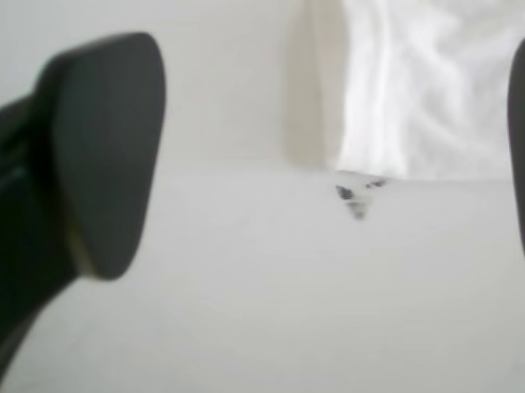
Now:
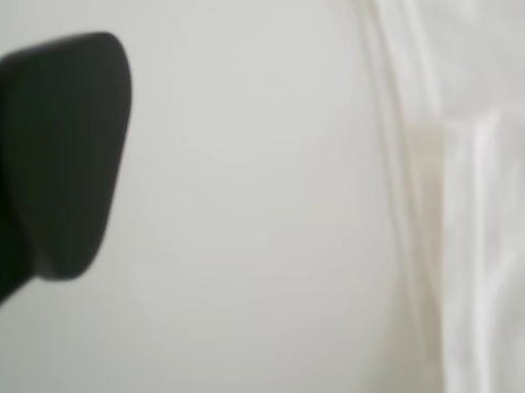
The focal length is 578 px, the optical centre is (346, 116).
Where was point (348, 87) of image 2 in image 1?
out of view
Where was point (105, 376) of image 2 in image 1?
out of view
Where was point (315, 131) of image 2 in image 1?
out of view
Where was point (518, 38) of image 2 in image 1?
out of view
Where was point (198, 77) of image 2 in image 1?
out of view
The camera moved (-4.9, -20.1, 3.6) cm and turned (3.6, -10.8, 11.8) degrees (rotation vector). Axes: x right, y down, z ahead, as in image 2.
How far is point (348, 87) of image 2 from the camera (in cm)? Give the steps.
In image 1: out of view, so can't triangulate
Depth: about 26.7 cm
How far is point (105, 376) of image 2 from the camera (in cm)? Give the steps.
In image 1: out of view, so can't triangulate
Depth: about 25.0 cm
